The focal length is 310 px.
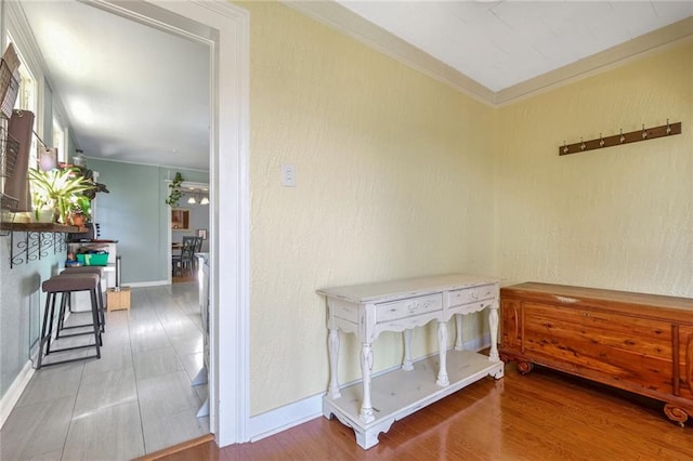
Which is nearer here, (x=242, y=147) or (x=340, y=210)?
(x=242, y=147)

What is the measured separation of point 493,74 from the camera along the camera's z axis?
2.69m

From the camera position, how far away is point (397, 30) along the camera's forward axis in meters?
2.11

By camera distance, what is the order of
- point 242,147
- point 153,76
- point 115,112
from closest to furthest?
point 242,147
point 153,76
point 115,112

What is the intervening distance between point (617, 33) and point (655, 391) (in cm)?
231

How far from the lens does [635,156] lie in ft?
7.38

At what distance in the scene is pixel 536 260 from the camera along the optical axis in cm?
276

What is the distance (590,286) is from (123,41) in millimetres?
4000

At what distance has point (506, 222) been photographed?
2988mm

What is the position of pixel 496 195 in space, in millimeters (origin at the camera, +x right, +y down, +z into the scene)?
(1469, -345, 3053)

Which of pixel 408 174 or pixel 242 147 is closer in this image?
pixel 242 147

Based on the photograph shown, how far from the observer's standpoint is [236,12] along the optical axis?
152 centimetres

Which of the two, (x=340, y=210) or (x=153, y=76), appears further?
(x=153, y=76)

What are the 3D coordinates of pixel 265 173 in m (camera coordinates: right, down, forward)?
(-0.42, -0.30, 1.63)

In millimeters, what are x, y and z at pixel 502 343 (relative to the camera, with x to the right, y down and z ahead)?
(1240, 897, 2469)

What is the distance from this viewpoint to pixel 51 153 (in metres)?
2.39

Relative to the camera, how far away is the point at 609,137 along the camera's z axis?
2.35m

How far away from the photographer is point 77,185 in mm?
2398

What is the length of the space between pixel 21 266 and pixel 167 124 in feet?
8.11

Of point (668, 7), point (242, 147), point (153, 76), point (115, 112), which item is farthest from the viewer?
point (115, 112)

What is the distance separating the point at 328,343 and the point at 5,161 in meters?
1.80

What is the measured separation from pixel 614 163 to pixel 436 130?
1.33 metres

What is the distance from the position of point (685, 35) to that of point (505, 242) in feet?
5.98
